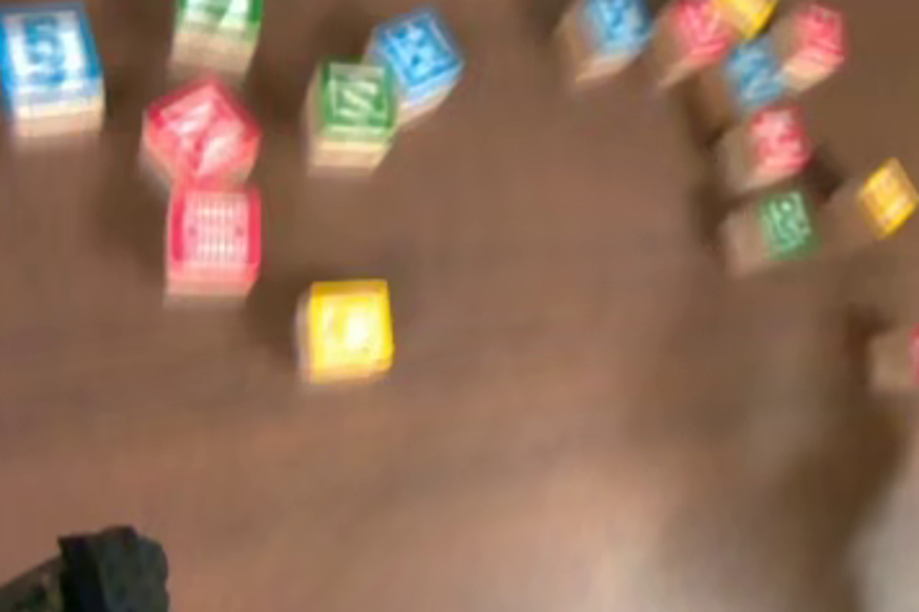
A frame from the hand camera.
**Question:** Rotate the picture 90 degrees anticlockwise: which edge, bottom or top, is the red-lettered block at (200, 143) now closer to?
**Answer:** bottom

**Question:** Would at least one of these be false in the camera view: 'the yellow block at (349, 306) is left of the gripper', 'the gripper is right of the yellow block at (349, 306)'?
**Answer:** no

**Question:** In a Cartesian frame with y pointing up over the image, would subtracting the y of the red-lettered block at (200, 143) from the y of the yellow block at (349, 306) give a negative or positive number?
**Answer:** negative

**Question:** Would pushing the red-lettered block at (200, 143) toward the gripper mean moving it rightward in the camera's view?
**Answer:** yes

